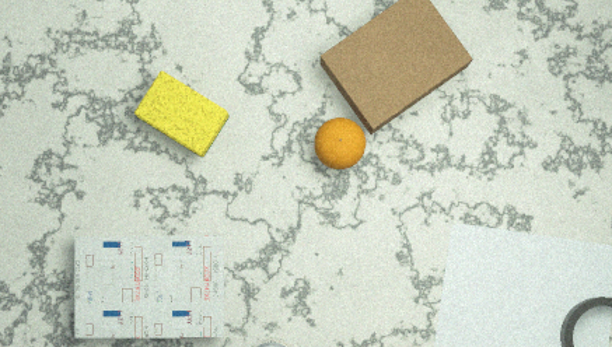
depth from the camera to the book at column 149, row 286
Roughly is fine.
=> 5 feet.
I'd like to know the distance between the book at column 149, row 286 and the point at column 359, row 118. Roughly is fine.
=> 1 foot.
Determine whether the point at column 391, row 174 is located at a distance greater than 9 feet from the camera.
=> No.
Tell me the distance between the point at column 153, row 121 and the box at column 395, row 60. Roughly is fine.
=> 1 foot.
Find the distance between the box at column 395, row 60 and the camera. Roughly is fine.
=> 5 feet.
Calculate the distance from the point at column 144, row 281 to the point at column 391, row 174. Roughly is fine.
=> 1 foot.
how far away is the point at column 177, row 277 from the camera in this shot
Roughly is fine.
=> 5 feet.
